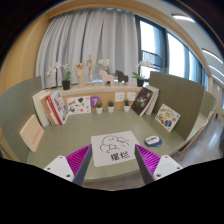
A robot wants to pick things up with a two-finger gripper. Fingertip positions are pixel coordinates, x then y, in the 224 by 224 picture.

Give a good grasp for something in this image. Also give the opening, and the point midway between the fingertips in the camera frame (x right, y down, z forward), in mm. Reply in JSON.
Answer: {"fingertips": [[145, 138], [151, 148]], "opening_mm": 85, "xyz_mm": [205, 178, 442]}

